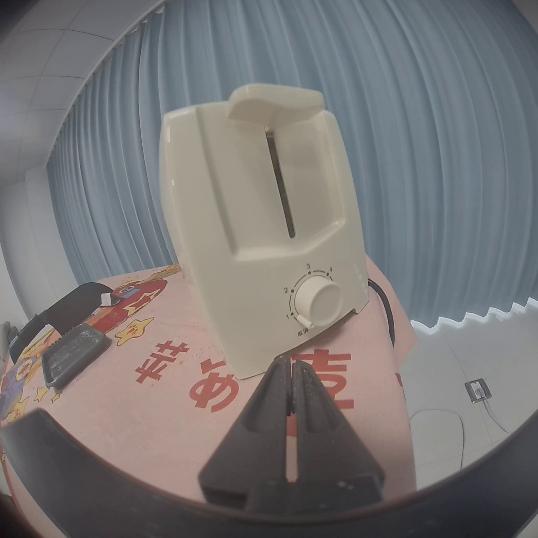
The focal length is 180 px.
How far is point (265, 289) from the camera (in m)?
0.094
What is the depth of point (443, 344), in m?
0.815
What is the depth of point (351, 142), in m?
0.686
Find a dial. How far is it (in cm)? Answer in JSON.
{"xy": [315, 299], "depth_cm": 9.9}
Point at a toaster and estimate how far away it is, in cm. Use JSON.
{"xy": [257, 222], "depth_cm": 9.2}
